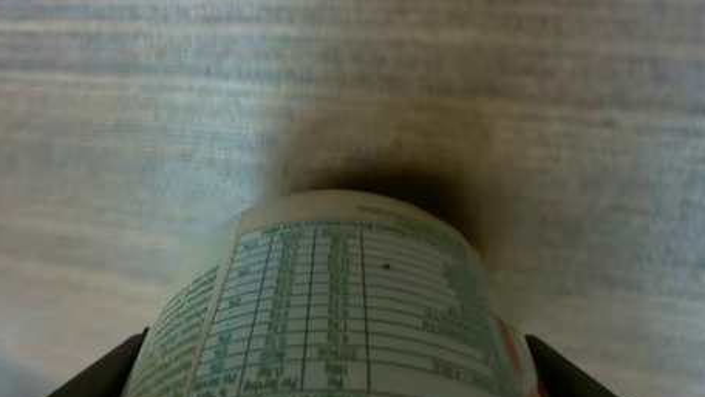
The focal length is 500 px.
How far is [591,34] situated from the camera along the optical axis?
0.071 metres

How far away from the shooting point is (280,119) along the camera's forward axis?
94 mm

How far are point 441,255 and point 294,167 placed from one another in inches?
1.36

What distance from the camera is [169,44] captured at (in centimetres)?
8.9

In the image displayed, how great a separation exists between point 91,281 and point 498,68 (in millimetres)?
132

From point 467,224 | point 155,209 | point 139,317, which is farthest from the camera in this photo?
point 139,317

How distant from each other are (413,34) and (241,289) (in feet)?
0.153

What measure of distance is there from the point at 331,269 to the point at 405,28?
0.039 m

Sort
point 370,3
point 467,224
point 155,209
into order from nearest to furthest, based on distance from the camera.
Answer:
point 370,3 → point 467,224 → point 155,209

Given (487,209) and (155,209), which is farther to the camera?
(155,209)

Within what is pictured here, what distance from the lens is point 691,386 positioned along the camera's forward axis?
4.39 inches

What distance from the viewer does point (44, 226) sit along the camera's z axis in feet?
0.449

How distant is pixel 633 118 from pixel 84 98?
103mm

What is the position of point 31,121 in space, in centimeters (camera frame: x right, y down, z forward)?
(-7.4, -1.8, 11.1)

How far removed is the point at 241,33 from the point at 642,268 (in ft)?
0.276

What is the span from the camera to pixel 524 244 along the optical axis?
9.8cm

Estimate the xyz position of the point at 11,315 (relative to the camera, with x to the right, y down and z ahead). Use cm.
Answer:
(-12.4, 4.3, 17.9)

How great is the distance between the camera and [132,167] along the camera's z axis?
11.2 centimetres

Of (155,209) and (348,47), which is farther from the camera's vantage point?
(155,209)

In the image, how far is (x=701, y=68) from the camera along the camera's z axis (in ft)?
0.230

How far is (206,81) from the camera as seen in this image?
0.092 m

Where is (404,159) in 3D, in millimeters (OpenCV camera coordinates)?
(9, -7, 92)

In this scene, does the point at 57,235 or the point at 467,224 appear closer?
the point at 467,224
